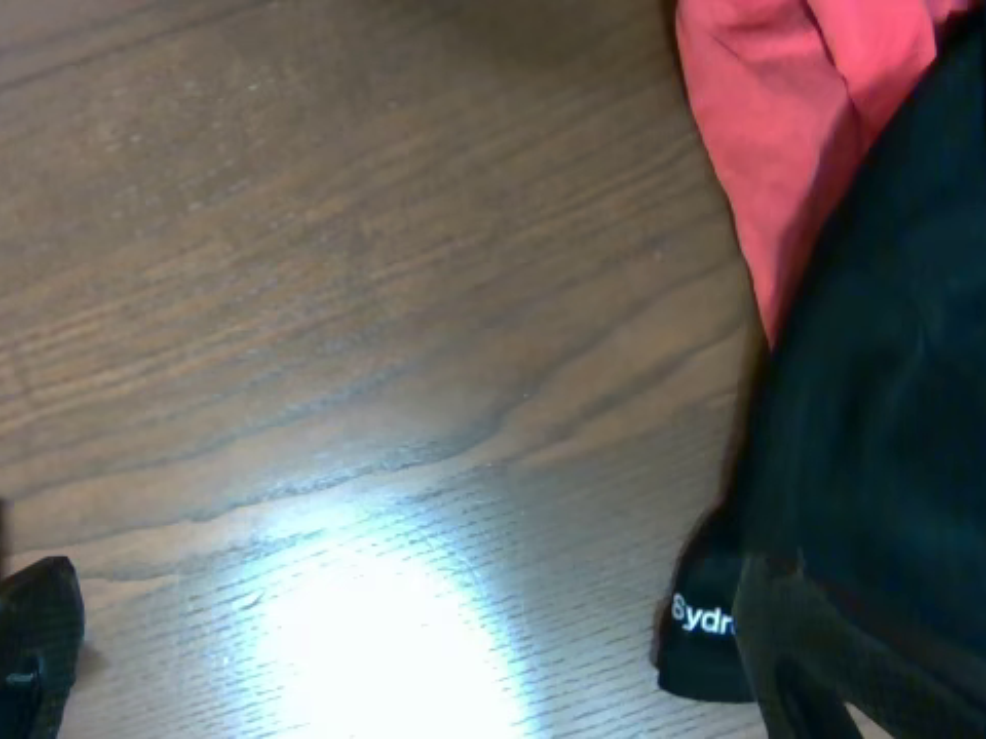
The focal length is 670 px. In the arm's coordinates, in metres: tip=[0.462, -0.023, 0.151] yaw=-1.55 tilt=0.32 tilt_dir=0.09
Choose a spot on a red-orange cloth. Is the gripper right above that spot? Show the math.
Red-orange cloth: pixel (804, 68)
Going straight down, the gripper lands at: (415, 414)
Offset right in the image ≈ 0.130 m
Offset up in the image ≈ 0.122 m
Image right, in the arm's axes = (cos(yaw), sin(yaw)) = (cos(-1.55), sin(-1.55)) = (0.021, -1.000)
Image up, in the arm's axes = (-sin(yaw), cos(yaw)) = (1.000, 0.021)
Move = offset right × image right + offset up × image up = 0.130 × (0.021, -1.000) + 0.122 × (1.000, 0.021) = (0.125, -0.127) m
Goal = tip + move = (0.462, -0.023) + (0.125, -0.127) = (0.587, -0.150) m
Distance to move = √(0.125² + (-0.127)²) = 0.178 m
Lined up (within 0.02 m)? 0.178 ≥ 0.02, so no
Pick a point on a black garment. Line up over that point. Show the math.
Black garment: pixel (882, 495)
Going straight down, the gripper lands at: (415, 414)
Offset right in the image ≈ 0.166 m
Offset up in the image ≈ -0.024 m
Image right, in the arm's axes = (cos(yaw), sin(yaw)) = (cos(-1.55), sin(-1.55)) = (0.021, -1.000)
Image up, in the arm's axes = (-sin(yaw), cos(yaw)) = (1.000, 0.021)
Move = offset right × image right + offset up × image up = 0.166 × (0.021, -1.000) + (-0.024) × (1.000, 0.021) = (-0.021, -0.167) m
Goal = tip + move = (0.462, -0.023) + (-0.021, -0.167) = (0.441, -0.190) m
Distance to move = √((-0.021)² + (-0.167)²) = 0.168 m
Lined up before the move (within 0.02 m)? 0.168 ≥ 0.02, so no
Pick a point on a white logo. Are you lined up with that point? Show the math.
White logo: pixel (711, 618)
Going straight down, the gripper lands at: (415, 414)
Offset right in the image ≈ 0.112 m
Offset up in the image ≈ -0.075 m
Image right, in the arm's axes = (cos(yaw), sin(yaw)) = (cos(-1.55), sin(-1.55)) = (0.021, -1.000)
Image up, in the arm's axes = (-sin(yaw), cos(yaw)) = (1.000, 0.021)
Move = offset right × image right + offset up × image up = 0.112 × (0.021, -1.000) + (-0.075) × (1.000, 0.021) = (-0.073, -0.114) m
Goal = tip + move = (0.462, -0.023) + (-0.073, -0.114) = (0.389, -0.137) m
Distance to move = √((-0.073)² + (-0.114)²) = 0.135 m
Lined up (within 0.02 m)? 0.135 ≥ 0.02, so no
